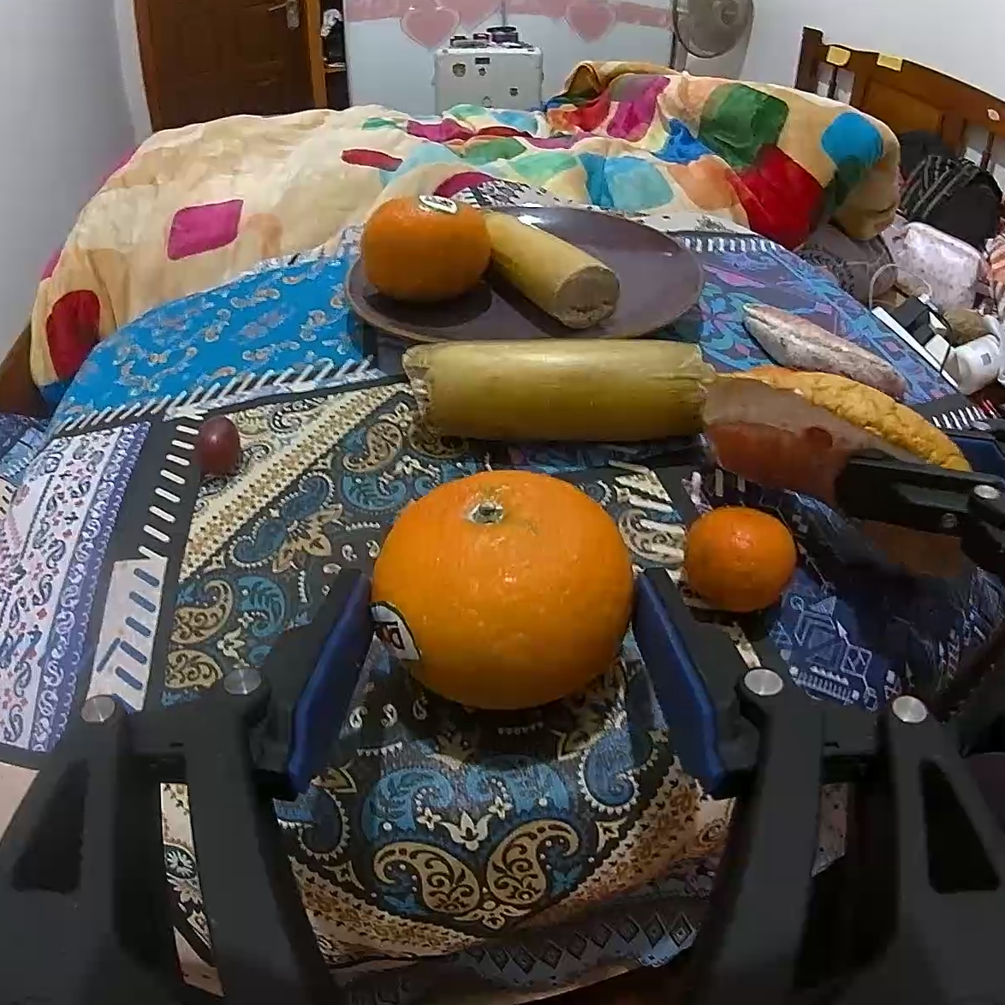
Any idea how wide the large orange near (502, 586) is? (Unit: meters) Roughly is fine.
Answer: 0.06 m
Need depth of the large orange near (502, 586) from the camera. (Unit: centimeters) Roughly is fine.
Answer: 10 cm
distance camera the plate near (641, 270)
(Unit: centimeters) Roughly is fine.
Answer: 29 cm
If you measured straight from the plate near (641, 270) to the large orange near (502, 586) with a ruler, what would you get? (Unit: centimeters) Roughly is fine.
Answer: 24 cm
